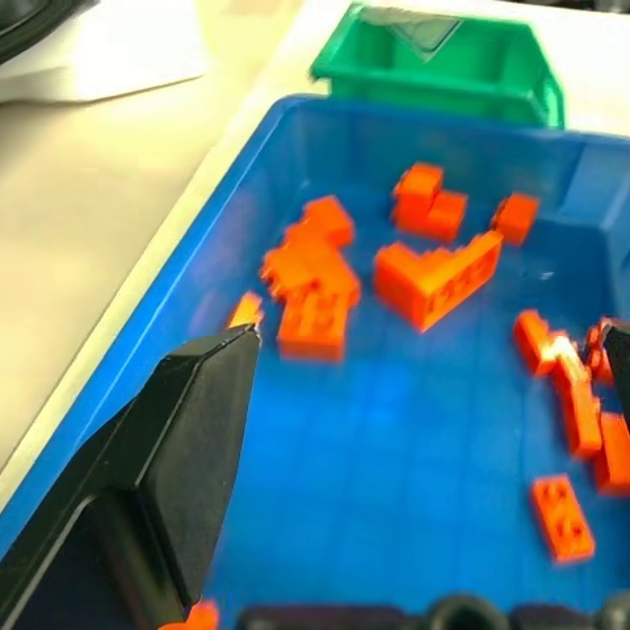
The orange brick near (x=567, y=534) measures 17 mm across.
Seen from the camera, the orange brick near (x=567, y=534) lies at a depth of 195 mm.
